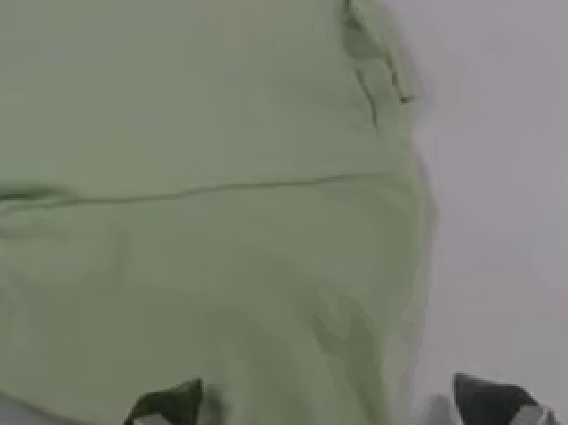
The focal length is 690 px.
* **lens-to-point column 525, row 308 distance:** 27.0 centimeters
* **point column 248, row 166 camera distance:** 34.8 centimeters
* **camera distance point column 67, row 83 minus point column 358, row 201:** 10.0 centimeters
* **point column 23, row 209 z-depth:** 30.6 centimeters
